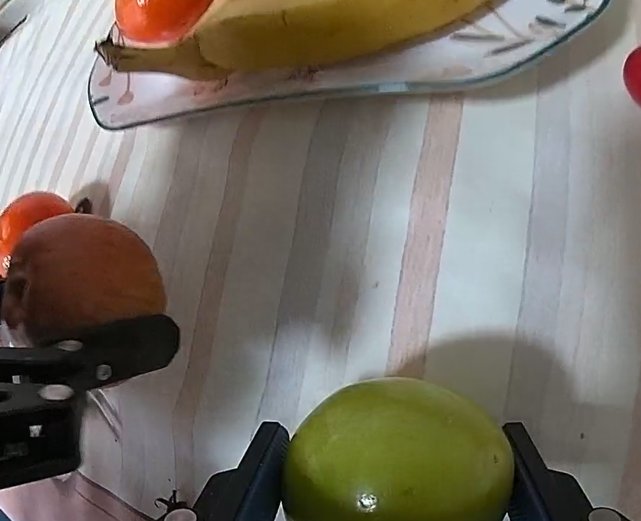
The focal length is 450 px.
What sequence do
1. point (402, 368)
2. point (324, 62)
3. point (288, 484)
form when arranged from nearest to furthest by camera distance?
point (288, 484) → point (402, 368) → point (324, 62)

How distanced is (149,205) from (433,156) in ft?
0.461

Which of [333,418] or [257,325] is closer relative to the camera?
[333,418]

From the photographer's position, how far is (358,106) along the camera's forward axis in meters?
0.174

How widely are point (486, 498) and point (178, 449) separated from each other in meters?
0.136

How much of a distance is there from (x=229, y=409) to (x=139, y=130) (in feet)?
0.548

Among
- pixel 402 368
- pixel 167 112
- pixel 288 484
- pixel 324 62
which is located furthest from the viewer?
pixel 167 112

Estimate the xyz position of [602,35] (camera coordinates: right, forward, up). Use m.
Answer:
(0.107, 0.138, 0.096)

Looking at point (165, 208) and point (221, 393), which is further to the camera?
point (165, 208)

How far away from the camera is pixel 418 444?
0.282 feet

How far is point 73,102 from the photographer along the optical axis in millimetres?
298

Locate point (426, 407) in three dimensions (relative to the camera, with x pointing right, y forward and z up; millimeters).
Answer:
(23, 94, -32)

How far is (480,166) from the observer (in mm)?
147

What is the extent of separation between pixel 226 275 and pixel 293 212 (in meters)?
0.038

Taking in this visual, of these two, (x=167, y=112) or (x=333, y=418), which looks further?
(x=167, y=112)

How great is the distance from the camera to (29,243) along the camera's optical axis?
0.117 m

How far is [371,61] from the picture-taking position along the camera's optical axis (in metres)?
0.164

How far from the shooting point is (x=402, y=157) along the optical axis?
0.526 feet

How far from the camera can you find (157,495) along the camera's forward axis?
0.567 feet

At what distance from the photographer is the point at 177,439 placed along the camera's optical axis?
0.174 m

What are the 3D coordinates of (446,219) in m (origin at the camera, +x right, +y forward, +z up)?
(0.042, 0.147, 0.014)

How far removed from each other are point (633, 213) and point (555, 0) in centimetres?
9.0

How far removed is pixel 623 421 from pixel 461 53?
140 mm
